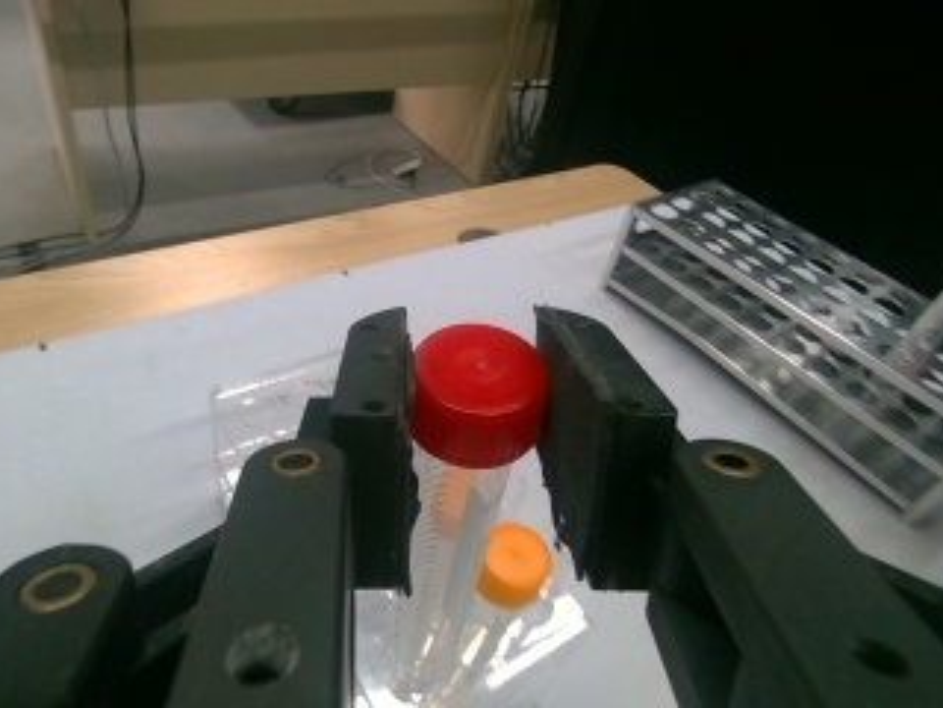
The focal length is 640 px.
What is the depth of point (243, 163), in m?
1.97
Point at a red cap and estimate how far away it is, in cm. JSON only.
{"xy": [481, 387], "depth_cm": 9.7}
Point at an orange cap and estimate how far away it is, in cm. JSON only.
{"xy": [517, 567], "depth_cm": 17.1}
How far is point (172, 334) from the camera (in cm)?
39.1
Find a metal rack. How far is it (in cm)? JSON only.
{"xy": [785, 308], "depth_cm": 37.8}
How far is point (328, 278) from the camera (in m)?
0.45
